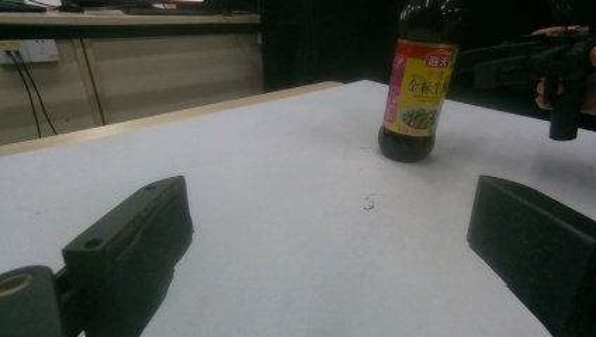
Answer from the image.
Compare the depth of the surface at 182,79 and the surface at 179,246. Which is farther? The surface at 182,79 is the farther one.
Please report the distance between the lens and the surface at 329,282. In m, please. The depth is 0.202 metres.
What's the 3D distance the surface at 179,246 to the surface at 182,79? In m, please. Roughly 1.670 metres.
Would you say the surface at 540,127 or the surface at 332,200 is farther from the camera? The surface at 540,127 is the more distant one.
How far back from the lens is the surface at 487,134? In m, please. Its depth is about 0.451 metres.
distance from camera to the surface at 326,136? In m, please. Approximately 0.412 metres.
